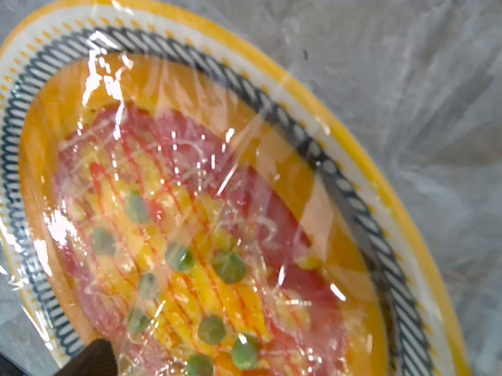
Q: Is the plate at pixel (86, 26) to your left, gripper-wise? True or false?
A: true
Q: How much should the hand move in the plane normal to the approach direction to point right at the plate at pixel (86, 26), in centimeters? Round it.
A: 6 cm left / 8 cm up
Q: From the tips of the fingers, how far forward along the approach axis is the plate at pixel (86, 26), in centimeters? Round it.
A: 5 cm
